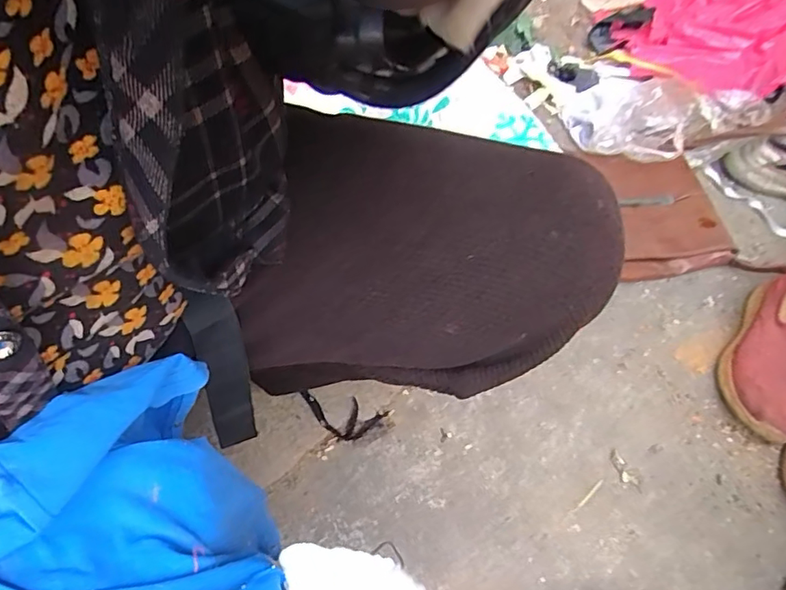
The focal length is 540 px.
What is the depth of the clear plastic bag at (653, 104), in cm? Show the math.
Edge pixels: (511, 58), (771, 118)
Actual size ≈ 39.6 cm
Size in the image = √((771 − 511)² + (118 − 58)²) = 267 px
Depth = focal length × actual size ÷ size in the image = 540 × 39.6 ÷ 267 = 80.1 cm
